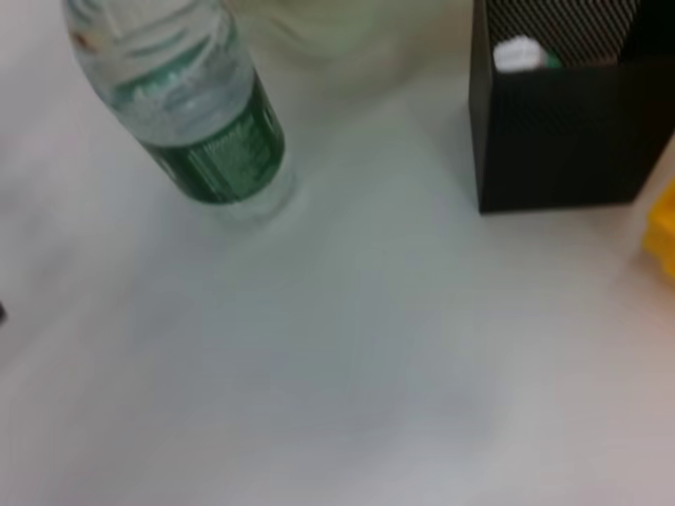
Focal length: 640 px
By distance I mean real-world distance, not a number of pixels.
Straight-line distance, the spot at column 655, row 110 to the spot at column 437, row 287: 4.7 inches.
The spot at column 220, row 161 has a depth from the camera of 10.8 inches.
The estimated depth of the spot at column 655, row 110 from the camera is 9.1 inches.
